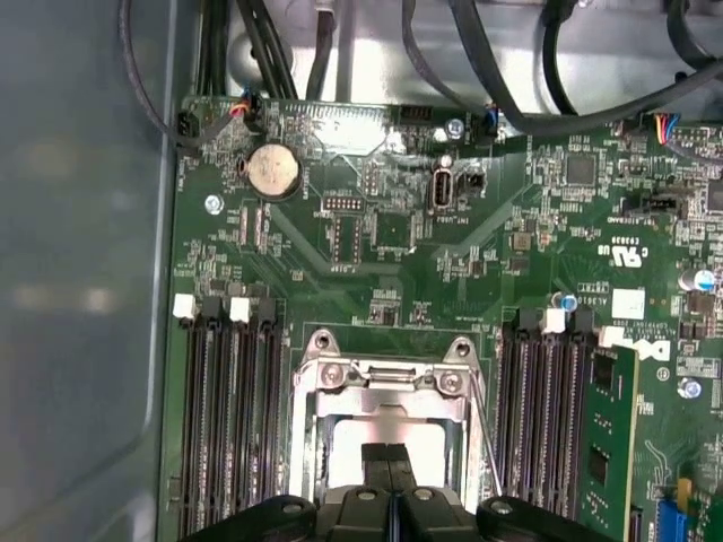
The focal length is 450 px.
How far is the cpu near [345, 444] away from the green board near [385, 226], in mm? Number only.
86
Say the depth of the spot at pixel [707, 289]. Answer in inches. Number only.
7.0
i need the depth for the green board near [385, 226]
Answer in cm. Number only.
17.9
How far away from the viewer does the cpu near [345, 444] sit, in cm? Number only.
17.1
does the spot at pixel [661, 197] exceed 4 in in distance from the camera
yes
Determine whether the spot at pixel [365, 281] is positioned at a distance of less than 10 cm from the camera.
no
